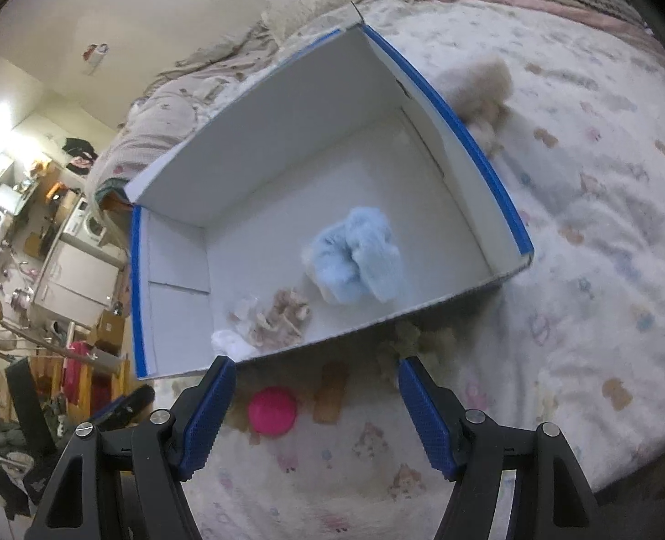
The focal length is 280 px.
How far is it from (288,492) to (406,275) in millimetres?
234

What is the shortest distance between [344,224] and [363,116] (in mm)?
150

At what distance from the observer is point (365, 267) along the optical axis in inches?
7.70

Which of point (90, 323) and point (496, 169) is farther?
point (90, 323)

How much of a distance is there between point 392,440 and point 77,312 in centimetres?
274.7

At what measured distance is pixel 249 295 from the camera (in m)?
0.324

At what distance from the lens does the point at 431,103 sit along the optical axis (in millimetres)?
141

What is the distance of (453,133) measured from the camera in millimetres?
133

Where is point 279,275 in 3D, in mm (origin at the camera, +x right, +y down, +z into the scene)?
(-59, 6, 308)

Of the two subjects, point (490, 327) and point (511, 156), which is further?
point (511, 156)

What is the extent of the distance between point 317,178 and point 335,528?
14.17 inches

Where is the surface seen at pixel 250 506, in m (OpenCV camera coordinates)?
(-0.083, 0.245, 0.206)

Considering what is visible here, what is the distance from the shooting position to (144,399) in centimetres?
19.9

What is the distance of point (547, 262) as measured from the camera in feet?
0.594

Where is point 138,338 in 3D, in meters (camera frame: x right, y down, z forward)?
(-0.206, 0.070, 0.241)

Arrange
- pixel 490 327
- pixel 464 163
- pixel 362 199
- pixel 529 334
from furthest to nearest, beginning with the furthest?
pixel 362 199 > pixel 490 327 > pixel 529 334 > pixel 464 163

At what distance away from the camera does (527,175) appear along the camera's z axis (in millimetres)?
217

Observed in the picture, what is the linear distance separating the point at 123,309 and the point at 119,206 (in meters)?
1.958

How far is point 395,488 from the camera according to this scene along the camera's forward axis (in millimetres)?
166

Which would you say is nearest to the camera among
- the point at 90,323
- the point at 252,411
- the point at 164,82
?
the point at 252,411

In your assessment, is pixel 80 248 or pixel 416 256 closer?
pixel 416 256

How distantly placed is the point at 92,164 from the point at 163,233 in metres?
3.329

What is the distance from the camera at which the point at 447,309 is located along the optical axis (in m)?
0.216
